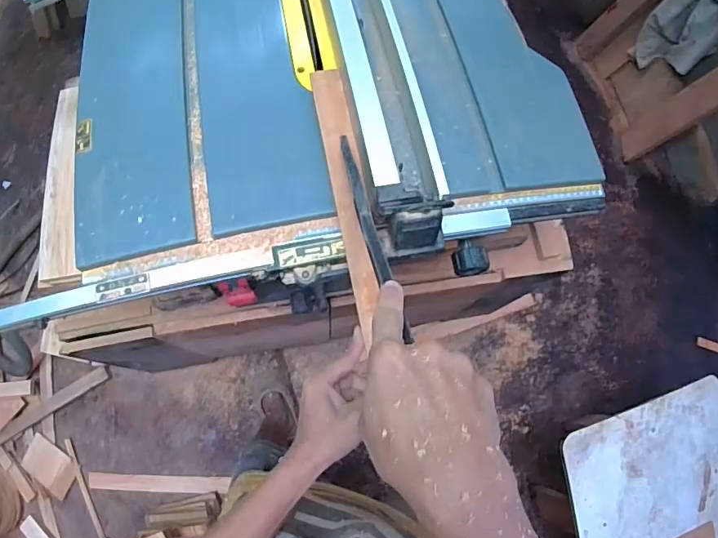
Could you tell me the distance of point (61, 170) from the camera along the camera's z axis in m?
0.79

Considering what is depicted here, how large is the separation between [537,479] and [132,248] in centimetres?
130.5

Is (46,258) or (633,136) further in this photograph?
(633,136)

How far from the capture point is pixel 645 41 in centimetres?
142.7

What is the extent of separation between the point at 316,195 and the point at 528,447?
3.706 feet

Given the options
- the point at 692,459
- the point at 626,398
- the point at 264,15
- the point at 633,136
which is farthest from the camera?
the point at 633,136

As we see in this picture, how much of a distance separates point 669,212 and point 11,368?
2.20 m

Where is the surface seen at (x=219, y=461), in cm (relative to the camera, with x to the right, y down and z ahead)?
(-39.0, 52.6, 128.5)

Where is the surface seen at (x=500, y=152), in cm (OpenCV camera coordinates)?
(17.4, -14.9, 60.2)

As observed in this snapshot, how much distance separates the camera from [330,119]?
0.57m

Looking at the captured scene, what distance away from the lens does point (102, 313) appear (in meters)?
0.79

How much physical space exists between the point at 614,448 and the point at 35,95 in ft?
6.89

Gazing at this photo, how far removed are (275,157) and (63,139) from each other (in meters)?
0.52

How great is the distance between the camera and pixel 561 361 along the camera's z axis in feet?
4.63

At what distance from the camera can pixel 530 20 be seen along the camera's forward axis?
1608mm

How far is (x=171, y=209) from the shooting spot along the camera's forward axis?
1.818 ft

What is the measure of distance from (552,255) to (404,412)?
744 mm

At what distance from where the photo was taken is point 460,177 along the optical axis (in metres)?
0.59

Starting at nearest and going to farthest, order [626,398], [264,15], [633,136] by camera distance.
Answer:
[264,15] < [626,398] < [633,136]

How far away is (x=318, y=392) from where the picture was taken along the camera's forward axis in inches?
18.26

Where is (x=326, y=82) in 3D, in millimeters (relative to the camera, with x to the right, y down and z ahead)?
(-40, -232, 594)

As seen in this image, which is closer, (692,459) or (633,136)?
(692,459)

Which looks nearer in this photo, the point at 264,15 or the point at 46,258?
the point at 264,15
